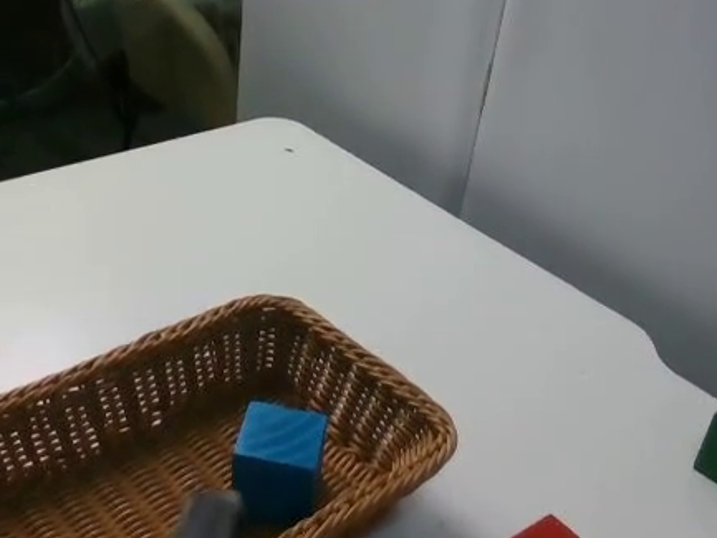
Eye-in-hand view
What width must the gripper clear to close on the blue cube at (x=277, y=462), in cm?
Looks like 5.1 centimeters.
